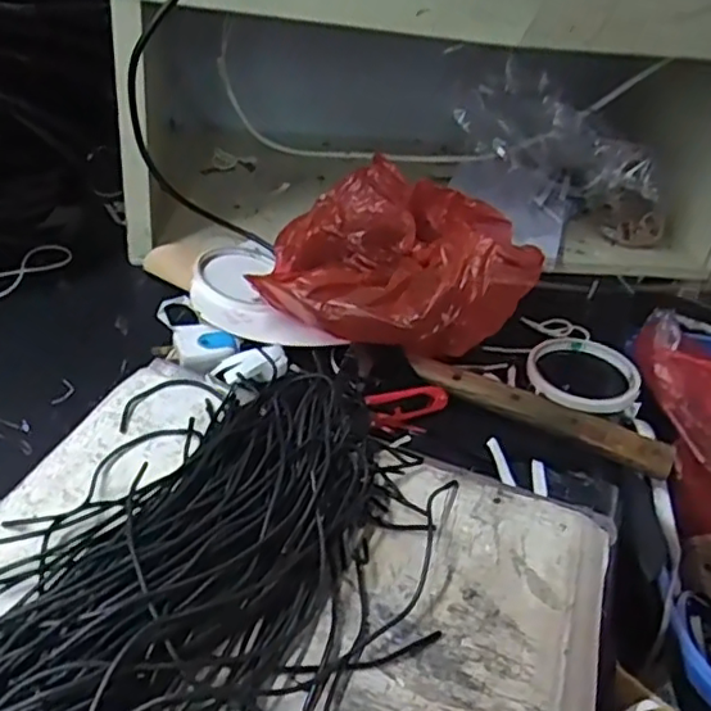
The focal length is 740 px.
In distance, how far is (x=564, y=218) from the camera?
740mm

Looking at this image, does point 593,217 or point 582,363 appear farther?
point 593,217

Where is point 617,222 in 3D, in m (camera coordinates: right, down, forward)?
(0.267, -0.135, 0.755)

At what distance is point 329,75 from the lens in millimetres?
749

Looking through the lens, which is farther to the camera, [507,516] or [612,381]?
[612,381]

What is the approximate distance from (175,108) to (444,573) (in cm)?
70.0

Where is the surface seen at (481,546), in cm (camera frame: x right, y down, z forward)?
(7.0, 10.5, 40.8)

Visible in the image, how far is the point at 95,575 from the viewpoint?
323 millimetres

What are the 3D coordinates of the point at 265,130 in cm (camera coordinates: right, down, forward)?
(-11.3, -28.2, 92.7)

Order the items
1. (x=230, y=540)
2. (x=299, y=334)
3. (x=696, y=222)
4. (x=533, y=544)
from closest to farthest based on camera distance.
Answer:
(x=230, y=540), (x=533, y=544), (x=299, y=334), (x=696, y=222)

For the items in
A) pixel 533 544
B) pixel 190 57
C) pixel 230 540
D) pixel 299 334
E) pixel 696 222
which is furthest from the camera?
pixel 190 57

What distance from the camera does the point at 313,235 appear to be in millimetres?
640

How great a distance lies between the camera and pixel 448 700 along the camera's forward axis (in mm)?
337

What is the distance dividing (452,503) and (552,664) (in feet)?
0.342

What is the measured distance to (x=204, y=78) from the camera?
831 millimetres

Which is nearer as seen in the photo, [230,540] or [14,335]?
[230,540]

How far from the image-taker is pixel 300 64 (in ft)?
2.484

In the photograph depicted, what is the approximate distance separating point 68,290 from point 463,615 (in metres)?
0.416

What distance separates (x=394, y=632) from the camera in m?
0.359

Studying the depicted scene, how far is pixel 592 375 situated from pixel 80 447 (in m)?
0.401

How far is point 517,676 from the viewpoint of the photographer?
0.350 m

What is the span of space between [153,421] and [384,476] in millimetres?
145

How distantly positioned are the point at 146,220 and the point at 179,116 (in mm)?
321
